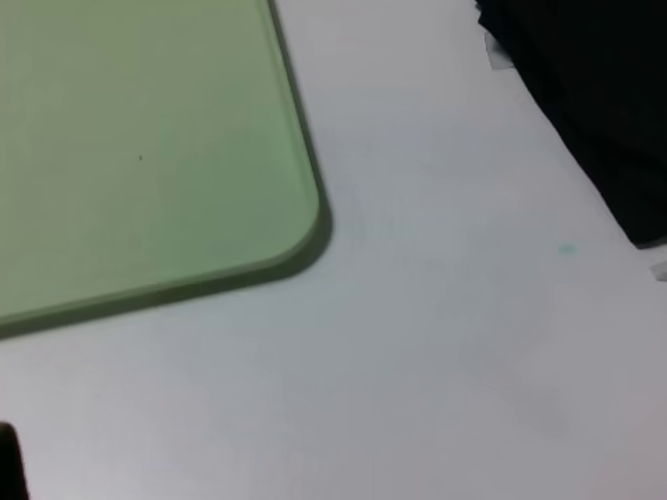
- 3D distance between point <66, 195> and point <379, 95>: 18 cm.
- point <330, 226> depth: 43 cm.
- estimated 3D distance, point <378, 6> to point <233, 238>: 18 cm.
- Euclidean distance point <330, 226> to point <373, 288>: 4 cm.
- closer to viewer point <66, 195> vs point <378, 6>: Point <66, 195>.
- point <567, 439> z-depth: 36 cm.
- sensor-to-point <233, 238> distance: 42 cm.
- viewer distance to point <373, 288>: 41 cm.
